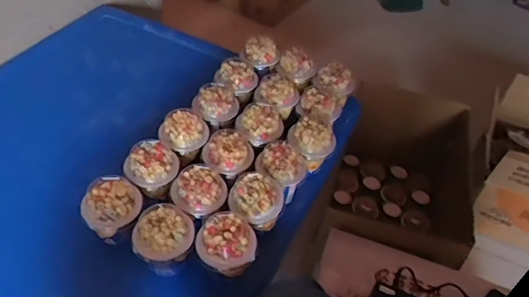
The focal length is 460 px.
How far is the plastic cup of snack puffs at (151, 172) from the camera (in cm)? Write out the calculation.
Endpoints: (167, 146), (143, 193)
Actual size: about 7.0 cm
Size in the image = sqrt((167 - 143)^2 + (193 - 146)^2) = 53 px
Depth = focal length * actual size / size in the image = 460 * 7.0 / 53 = 60.8 cm
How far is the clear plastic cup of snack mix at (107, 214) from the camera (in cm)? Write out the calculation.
Endpoints: (129, 181), (90, 229)
Actual size: about 7.5 cm
Size in the image = sqrt((129 - 90)^2 + (229 - 181)^2) = 62 px
Depth = focal length * actual size / size in the image = 460 * 7.5 / 62 = 55.6 cm
